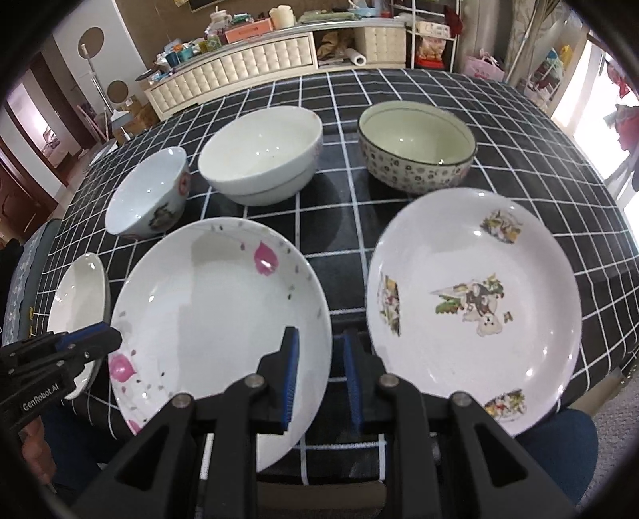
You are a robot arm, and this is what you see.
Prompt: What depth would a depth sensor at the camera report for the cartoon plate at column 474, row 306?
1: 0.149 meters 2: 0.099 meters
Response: 1: 0.149 meters

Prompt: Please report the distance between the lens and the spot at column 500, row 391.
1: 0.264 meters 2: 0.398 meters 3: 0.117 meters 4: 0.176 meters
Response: 3: 0.117 meters

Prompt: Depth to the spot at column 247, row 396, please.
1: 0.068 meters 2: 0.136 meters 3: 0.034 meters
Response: 1: 0.068 meters

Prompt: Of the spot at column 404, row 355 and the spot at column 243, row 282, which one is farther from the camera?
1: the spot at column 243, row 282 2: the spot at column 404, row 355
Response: 1: the spot at column 243, row 282

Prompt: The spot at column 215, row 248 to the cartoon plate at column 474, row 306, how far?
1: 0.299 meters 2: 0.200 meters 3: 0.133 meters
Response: 2: 0.200 meters

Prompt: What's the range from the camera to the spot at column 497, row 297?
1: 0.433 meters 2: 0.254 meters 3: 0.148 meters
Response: 3: 0.148 meters

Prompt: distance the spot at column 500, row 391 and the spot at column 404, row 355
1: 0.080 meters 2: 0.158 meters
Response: 1: 0.080 meters

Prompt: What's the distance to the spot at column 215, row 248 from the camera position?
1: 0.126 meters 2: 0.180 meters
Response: 2: 0.180 meters

